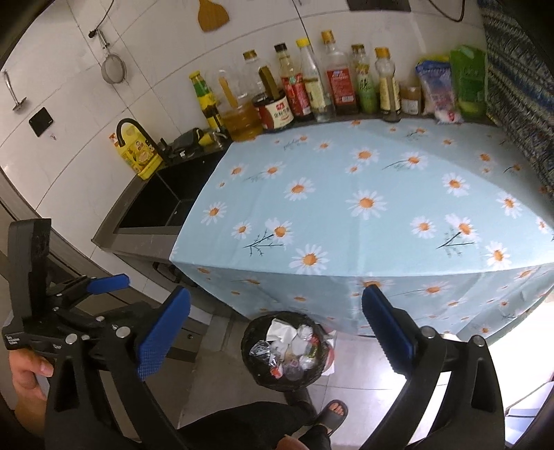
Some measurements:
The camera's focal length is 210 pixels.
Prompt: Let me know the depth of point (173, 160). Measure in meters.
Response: 0.764 meters.

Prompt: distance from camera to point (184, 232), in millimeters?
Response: 443 millimeters.

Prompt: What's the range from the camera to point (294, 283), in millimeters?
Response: 329 millimeters.

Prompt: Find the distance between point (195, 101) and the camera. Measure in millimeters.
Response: 634 millimeters.

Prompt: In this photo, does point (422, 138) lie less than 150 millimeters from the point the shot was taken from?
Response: Nope.

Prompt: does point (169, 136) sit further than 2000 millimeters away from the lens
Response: Nope.

